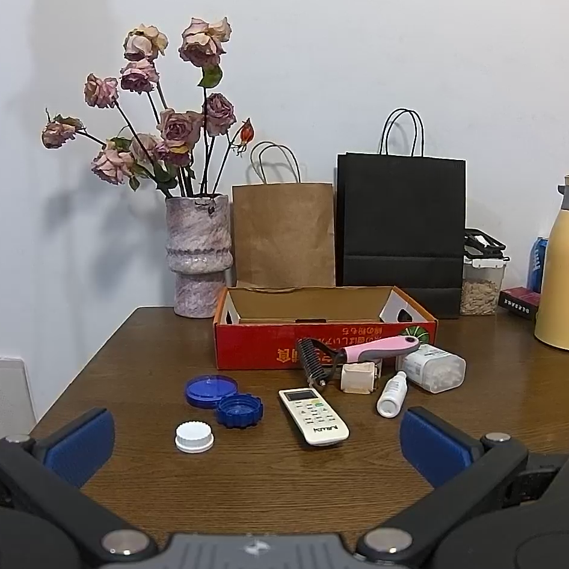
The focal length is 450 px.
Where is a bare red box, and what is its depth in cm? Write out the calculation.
Pixel: (259, 326)
Opposite edges: (214, 329), (436, 326)
Span in pixels = √((436 − 214)² + (329 − 326)²) = 222 px
True span ≈ 32.5 cm
Depth = focal length × true span / span in pixels = 450 × 32.5 / 222 = 65.9 cm
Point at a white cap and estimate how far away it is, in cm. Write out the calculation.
Pixel: (192, 438)
Opposite edges: (175, 437), (213, 437)
Span in pixels = 213 − 175 = 38 px
True span ≈ 3.9 cm
Depth = focal length × true span / span in pixels = 450 × 3.9 / 38 = 46.2 cm
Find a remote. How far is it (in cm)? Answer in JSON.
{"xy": [309, 410], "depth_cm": 49.1}
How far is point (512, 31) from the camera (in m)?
0.81
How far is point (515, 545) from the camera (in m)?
0.05
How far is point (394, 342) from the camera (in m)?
0.59
